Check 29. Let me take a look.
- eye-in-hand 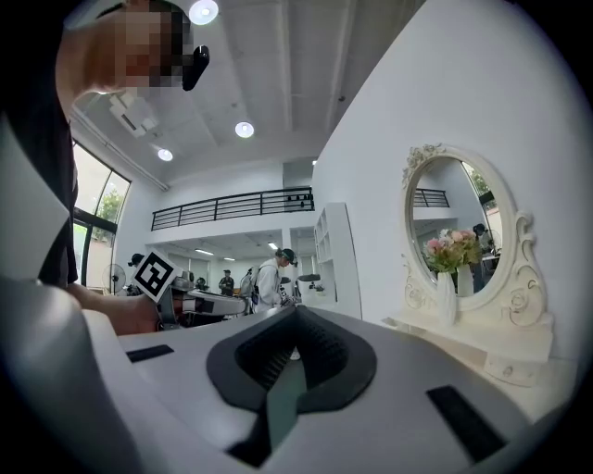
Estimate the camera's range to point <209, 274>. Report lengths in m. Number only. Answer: 5.44
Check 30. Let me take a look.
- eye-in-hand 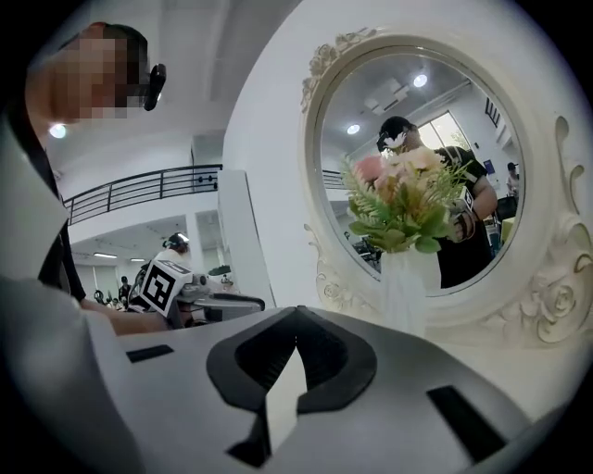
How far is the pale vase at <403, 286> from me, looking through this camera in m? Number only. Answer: 0.16
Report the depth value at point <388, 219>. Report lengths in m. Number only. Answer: 0.15
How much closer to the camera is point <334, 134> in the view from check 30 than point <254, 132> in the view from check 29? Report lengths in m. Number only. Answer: 3.89
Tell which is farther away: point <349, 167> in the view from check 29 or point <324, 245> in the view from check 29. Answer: point <324, 245> in the view from check 29
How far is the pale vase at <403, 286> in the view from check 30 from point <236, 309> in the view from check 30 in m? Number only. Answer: 0.24
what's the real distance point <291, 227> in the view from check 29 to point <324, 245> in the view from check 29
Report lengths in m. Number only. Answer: 1.90
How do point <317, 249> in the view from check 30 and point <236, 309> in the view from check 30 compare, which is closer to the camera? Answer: point <236, 309> in the view from check 30
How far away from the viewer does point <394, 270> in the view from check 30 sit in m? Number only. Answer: 0.17
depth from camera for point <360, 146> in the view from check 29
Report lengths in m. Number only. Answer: 1.02
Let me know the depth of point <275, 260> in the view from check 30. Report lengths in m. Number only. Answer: 0.87
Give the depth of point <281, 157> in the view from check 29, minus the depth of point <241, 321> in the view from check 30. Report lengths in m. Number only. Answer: 4.20
